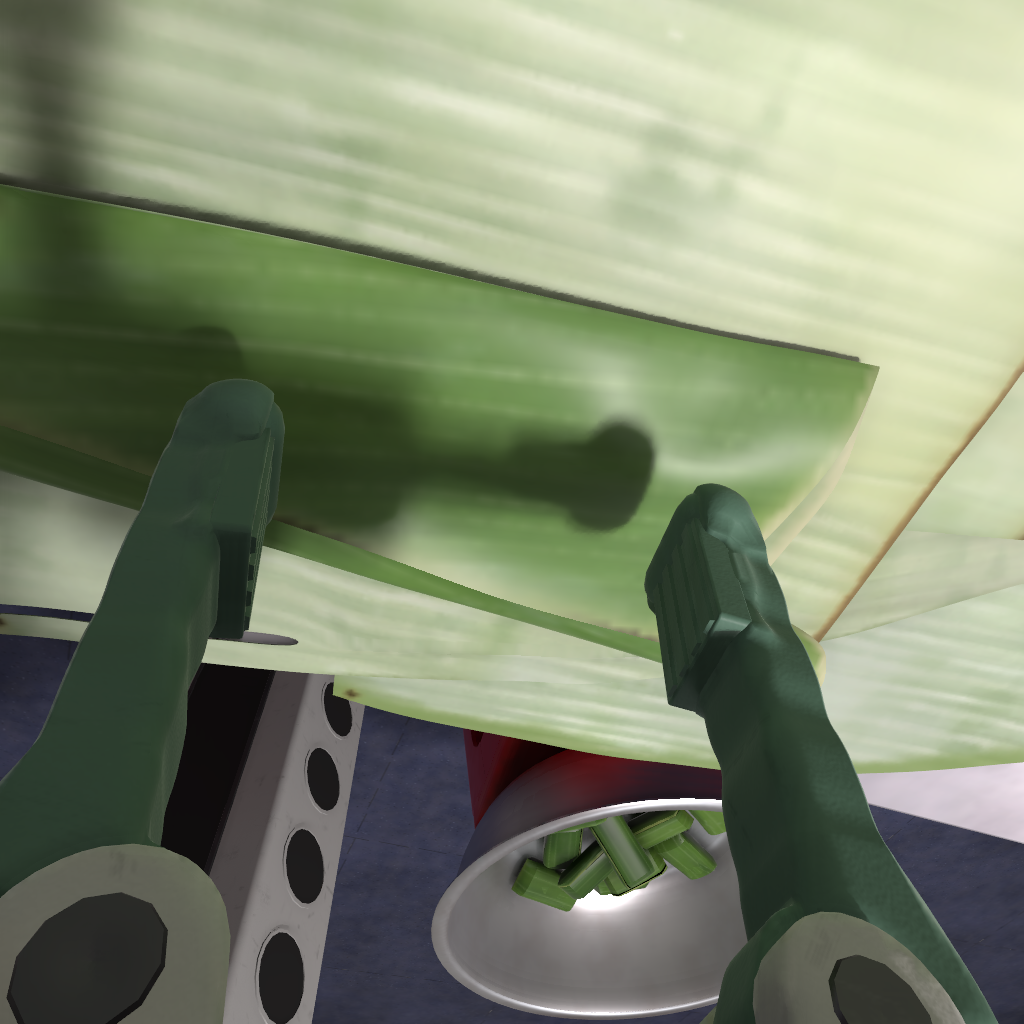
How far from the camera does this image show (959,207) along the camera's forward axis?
0.15m

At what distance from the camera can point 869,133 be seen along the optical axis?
0.15 m

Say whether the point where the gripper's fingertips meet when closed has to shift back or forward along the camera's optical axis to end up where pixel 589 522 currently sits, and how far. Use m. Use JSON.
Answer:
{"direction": "forward", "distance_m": 0.037}

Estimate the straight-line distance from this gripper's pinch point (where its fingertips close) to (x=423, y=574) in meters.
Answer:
0.05

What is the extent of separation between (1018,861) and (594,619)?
6.999 ft

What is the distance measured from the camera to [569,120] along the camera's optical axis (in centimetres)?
14.0

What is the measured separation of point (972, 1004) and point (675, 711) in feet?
0.61

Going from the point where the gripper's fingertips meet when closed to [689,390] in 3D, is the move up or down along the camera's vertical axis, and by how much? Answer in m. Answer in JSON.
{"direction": "up", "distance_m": 0.027}

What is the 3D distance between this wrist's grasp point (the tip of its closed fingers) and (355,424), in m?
0.04

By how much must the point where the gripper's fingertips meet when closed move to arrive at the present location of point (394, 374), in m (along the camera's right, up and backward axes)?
(-0.020, 0.029, -0.018)

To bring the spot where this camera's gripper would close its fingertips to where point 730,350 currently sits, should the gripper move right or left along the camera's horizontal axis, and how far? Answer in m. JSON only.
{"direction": "right", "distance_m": 0.058}

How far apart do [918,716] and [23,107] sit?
1.034 ft

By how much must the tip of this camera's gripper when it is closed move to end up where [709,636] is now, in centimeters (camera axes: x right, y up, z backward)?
(3.8, -2.2, 2.7)

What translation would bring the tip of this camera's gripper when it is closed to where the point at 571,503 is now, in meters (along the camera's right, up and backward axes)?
(0.021, 0.000, -0.034)

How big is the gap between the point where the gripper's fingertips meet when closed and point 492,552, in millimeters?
44

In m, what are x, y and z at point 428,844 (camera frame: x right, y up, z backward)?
(-0.188, -0.750, -1.530)

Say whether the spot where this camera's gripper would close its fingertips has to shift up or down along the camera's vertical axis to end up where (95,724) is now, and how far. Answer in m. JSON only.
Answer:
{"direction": "down", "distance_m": 0.022}

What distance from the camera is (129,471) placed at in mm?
159

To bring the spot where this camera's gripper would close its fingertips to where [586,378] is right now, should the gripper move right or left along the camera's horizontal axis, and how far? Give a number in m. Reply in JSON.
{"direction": "right", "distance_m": 0.023}

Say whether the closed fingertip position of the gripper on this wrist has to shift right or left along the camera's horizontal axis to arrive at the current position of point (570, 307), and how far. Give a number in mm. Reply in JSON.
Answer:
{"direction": "right", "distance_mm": 19}
